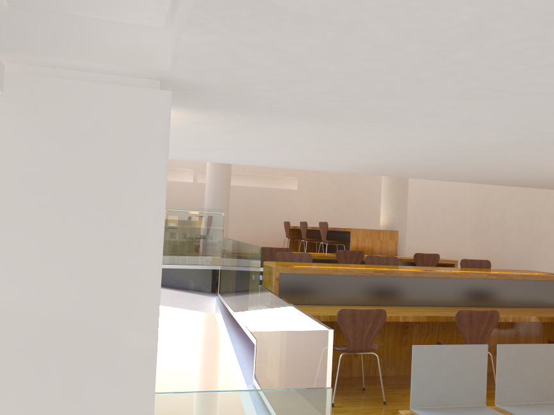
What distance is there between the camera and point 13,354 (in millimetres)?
1088

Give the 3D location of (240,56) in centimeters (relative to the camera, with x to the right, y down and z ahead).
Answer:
(-6, -27, 101)

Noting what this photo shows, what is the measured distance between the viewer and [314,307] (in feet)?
15.5

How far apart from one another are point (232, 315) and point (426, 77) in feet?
17.9

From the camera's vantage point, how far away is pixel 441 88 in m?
1.16

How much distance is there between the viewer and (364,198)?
1242cm

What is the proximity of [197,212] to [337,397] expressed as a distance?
4.02 m

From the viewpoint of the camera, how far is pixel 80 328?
1.12 metres

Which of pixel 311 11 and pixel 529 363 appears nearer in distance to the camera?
pixel 311 11

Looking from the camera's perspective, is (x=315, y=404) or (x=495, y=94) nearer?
(x=495, y=94)

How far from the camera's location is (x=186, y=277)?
791 centimetres

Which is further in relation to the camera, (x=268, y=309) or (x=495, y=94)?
(x=268, y=309)

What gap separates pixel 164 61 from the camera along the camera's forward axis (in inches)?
44.6

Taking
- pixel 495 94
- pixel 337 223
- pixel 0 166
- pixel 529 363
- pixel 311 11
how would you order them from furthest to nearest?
1. pixel 337 223
2. pixel 529 363
3. pixel 495 94
4. pixel 0 166
5. pixel 311 11

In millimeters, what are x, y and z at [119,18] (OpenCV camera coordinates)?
(-303, -362, 1094)

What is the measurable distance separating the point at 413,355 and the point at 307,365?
0.57m

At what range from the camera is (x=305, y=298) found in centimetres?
485

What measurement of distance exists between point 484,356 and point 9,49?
111 inches

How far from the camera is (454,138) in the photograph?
1.75m

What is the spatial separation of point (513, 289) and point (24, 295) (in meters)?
5.16

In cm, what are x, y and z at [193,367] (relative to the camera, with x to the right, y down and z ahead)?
(-167, 319, 1133)

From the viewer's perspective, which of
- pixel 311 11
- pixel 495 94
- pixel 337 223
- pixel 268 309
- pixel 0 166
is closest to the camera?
pixel 311 11

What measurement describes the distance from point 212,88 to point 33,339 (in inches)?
24.9
